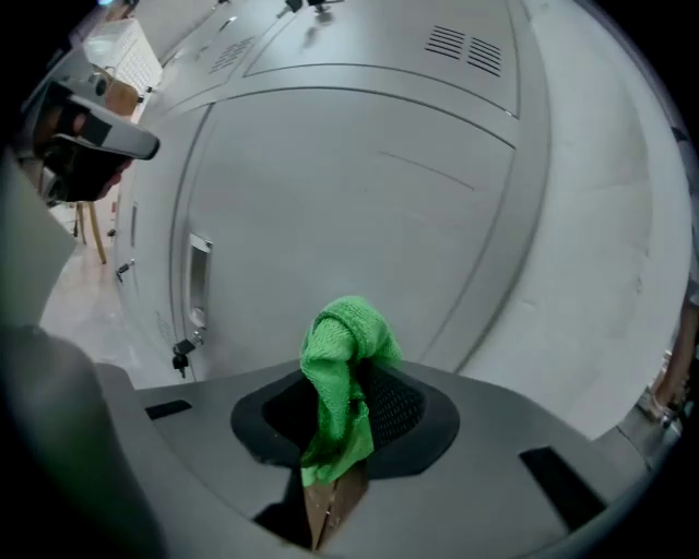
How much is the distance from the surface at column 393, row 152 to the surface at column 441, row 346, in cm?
14.1
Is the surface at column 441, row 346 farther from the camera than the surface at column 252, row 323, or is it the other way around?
surface at column 252, row 323
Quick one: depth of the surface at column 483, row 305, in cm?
9.7
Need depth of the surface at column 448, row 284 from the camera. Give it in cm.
10.0
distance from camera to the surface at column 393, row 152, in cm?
9.0
